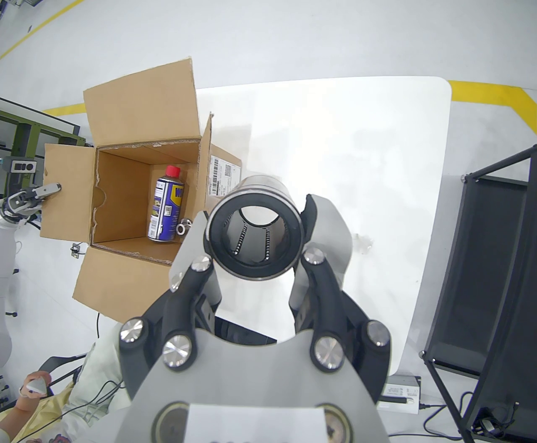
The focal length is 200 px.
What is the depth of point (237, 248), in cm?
12.2
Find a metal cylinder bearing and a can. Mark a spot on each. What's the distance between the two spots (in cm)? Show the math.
Metal cylinder bearing: pixel (255, 234), depth ≈ 14.7 cm
Can: pixel (165, 204), depth ≈ 49.6 cm
Gap across the image ≈ 23.5 cm
Depth gap = 49.6 - 14.7 = 34.9 cm
Distance = √(gap across the image² + depth gap²) = √(23.5² + 34.9²) = 42.1 cm
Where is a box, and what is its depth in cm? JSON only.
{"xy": [67, 197], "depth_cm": 46.4}
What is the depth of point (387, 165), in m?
0.379
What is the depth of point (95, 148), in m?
0.448
